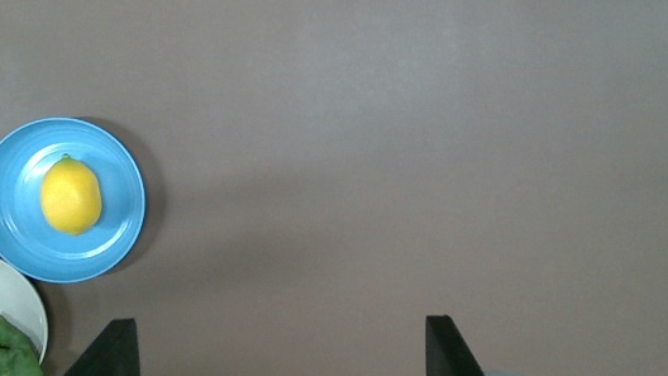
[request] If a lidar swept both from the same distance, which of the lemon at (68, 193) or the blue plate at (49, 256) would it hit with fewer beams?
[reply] The lemon.
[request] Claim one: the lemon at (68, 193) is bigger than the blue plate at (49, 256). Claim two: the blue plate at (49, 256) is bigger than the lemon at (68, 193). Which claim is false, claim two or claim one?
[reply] Claim one.
